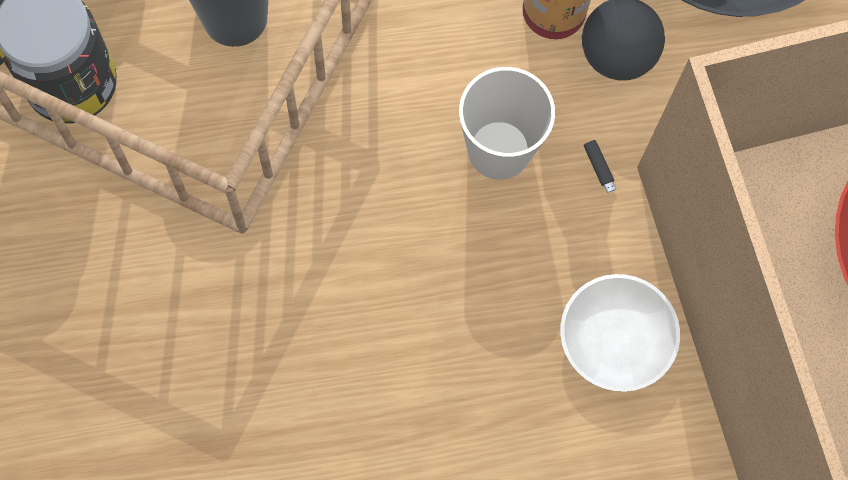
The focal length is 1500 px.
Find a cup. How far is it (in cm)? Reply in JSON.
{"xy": [505, 120], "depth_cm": 121.6}
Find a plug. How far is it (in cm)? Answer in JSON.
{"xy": [600, 165], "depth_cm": 120.7}
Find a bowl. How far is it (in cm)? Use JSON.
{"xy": [620, 332], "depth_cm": 117.1}
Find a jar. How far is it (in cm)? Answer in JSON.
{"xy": [57, 52], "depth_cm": 110.8}
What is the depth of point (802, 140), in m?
1.222
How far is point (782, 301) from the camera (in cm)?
95.7
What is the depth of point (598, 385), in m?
1.145
